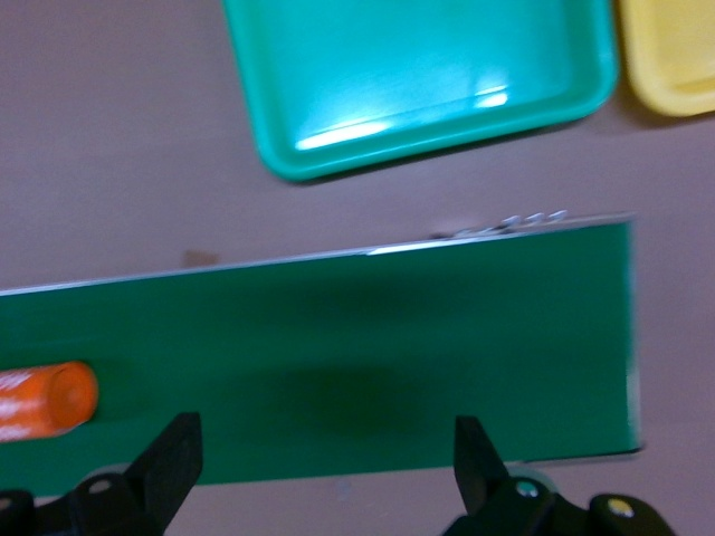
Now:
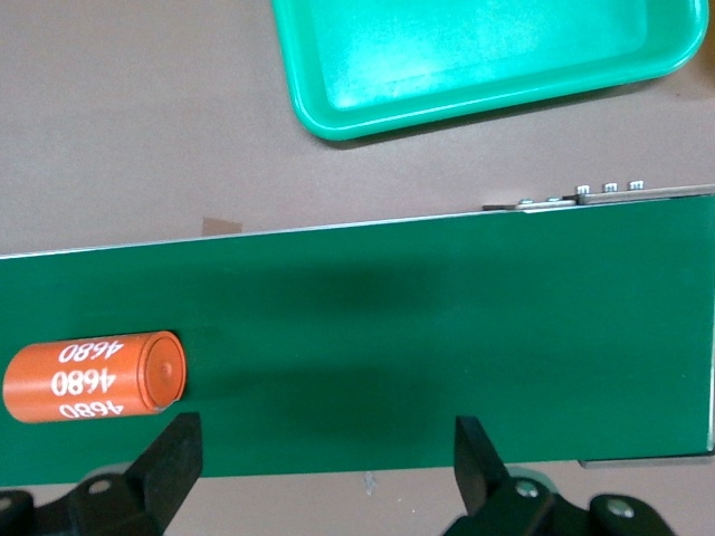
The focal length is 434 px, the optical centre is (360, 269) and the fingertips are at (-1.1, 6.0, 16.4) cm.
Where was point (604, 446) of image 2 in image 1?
[547, 445]
